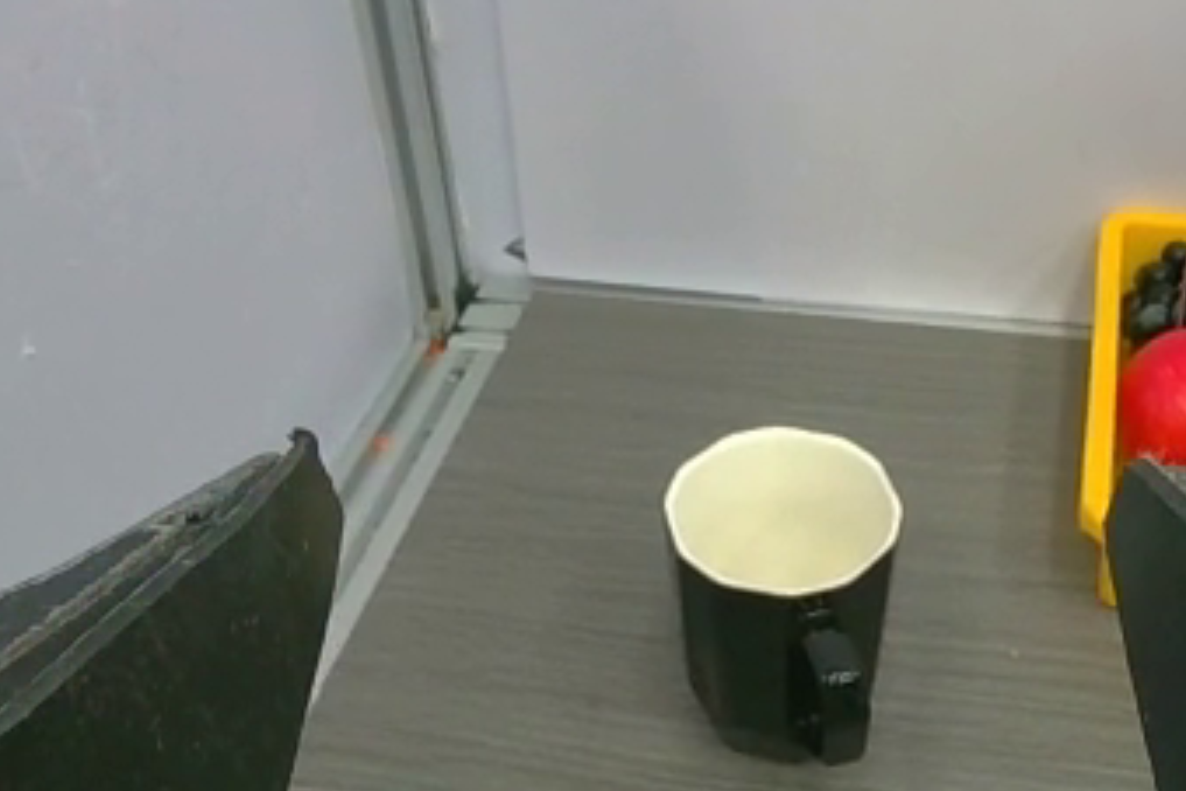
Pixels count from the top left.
Okay, and how long is the black cup?
A. 247 mm
B. 120 mm
C. 59 mm
D. 29 mm
=> B
What's the actual width across the black cup?
A. 70 mm
B. 47 mm
=> A
